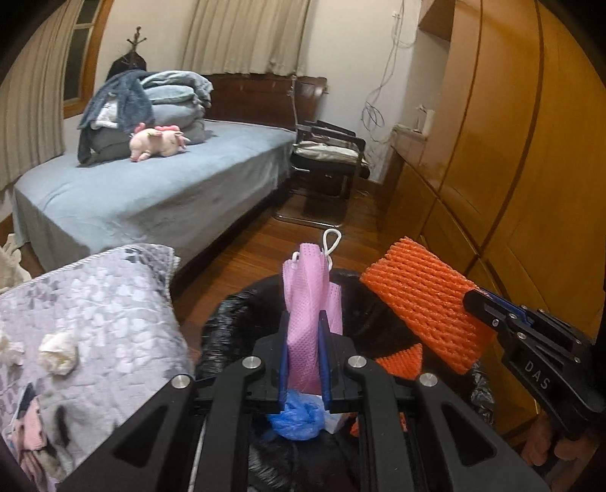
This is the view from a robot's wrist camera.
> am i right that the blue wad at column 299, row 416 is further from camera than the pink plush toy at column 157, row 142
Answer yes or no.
No.
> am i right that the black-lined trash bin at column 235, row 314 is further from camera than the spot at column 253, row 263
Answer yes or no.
No.
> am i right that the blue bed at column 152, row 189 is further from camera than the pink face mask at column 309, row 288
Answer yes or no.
Yes.
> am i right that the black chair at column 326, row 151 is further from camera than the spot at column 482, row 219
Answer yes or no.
Yes.
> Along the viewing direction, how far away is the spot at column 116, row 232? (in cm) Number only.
45.8
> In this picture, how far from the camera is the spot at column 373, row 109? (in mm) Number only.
1772
